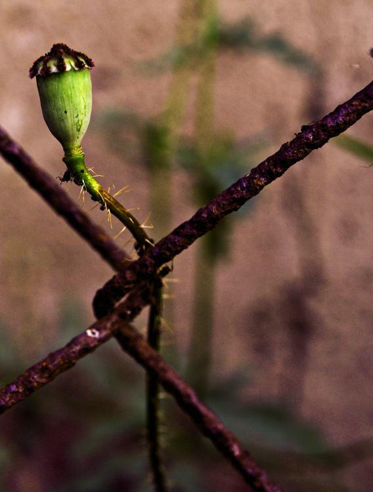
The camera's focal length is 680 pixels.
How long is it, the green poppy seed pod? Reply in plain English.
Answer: That's around 1.7 cm.
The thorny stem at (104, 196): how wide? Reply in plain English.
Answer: Just about 0.2 cm.
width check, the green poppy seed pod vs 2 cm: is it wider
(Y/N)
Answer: N
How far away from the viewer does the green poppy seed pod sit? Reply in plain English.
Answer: 10.6 cm.
